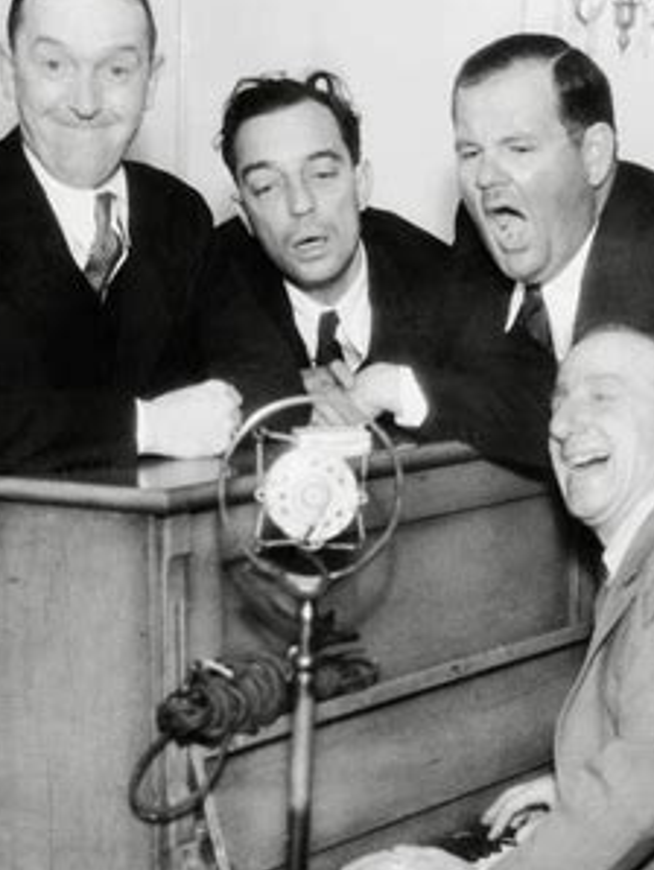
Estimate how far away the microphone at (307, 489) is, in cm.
284.8
